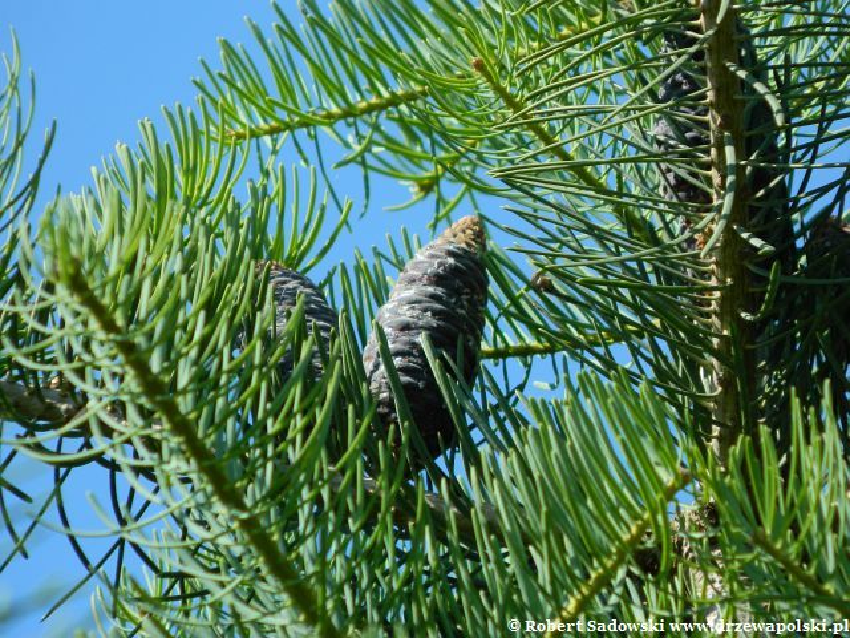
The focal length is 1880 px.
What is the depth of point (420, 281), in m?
0.744
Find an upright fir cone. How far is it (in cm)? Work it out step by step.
Position in the image: (434, 315)
Edge pixels: (397, 422), (461, 219)
Span in pixels = √((461 − 397)² + (422 − 219)²) = 213 px
Physical span ≈ 8.3 cm
Distance = focal length × physical span ÷ span in pixels = 1880 × 8.3 ÷ 213 = 73.3 cm
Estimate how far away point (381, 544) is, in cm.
62.2
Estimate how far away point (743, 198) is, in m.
0.700
